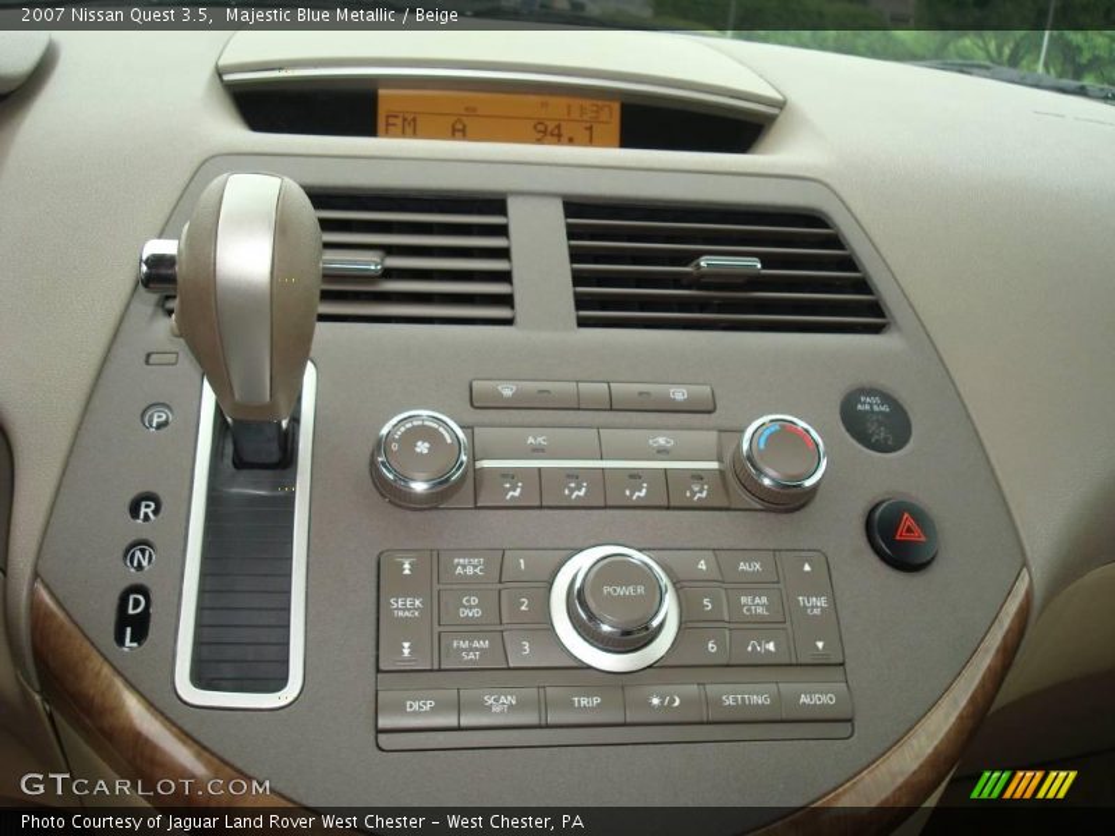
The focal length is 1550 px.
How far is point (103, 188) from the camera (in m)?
0.761
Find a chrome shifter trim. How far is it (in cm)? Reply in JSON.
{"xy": [294, 569], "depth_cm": 67.4}
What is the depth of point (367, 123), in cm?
88.4
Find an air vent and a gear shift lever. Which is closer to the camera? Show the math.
Air vent: at (714, 272), depth ≈ 78.7 cm
Gear shift lever: at (245, 300), depth ≈ 60.3 cm
Comparison: 60.3 < 78.7
Closer to the camera: gear shift lever
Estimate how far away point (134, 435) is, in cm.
69.9
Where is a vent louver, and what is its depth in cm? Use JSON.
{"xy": [413, 259], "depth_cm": 76.7}
